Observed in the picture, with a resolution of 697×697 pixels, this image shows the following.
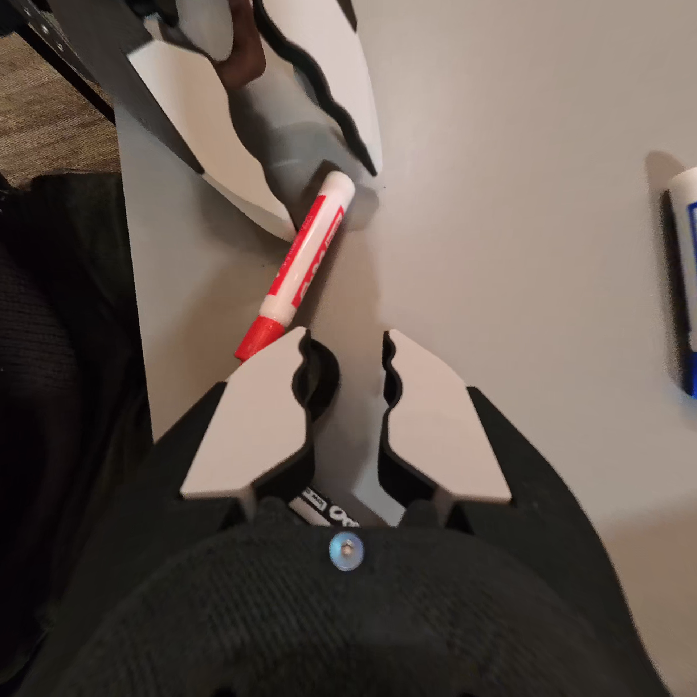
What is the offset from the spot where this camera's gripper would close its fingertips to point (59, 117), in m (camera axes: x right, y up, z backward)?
(-1.070, 0.847, -0.937)

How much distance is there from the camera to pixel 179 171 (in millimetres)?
194

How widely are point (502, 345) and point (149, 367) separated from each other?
21.0cm

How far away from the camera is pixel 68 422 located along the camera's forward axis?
225mm

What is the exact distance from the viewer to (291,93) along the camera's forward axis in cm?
19.2

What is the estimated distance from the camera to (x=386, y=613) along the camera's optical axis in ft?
0.143

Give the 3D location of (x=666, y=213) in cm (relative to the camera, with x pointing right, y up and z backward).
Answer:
(17.5, 7.4, -16.1)

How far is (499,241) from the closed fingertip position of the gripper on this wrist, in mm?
106

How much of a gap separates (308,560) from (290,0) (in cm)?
18.6

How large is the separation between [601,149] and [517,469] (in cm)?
20.4

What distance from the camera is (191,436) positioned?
0.075 m

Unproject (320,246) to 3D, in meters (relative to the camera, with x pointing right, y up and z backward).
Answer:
(-0.015, 0.054, -0.155)

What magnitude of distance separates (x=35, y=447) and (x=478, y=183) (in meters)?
0.347

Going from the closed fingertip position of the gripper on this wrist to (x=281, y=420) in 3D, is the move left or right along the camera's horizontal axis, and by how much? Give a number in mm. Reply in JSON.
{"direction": "left", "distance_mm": 18}

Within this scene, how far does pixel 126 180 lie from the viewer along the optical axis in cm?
19.7

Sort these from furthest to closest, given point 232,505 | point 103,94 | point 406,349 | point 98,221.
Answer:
point 103,94 > point 98,221 > point 406,349 > point 232,505

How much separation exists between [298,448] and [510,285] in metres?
0.152

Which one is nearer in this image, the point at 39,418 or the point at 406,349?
the point at 406,349

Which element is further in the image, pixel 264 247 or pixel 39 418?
pixel 39 418

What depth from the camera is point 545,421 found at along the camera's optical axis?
15.6 centimetres

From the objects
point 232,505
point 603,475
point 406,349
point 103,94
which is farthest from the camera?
point 103,94

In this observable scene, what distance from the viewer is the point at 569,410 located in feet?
0.509

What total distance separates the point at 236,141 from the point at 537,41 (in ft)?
0.648

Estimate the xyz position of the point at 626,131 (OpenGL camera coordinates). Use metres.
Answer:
(0.159, 0.124, -0.168)

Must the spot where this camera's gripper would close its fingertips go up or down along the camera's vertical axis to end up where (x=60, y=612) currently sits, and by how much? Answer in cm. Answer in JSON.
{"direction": "down", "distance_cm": 4.8}

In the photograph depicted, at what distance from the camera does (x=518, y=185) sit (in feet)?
0.561

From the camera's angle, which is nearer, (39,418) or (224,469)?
(224,469)
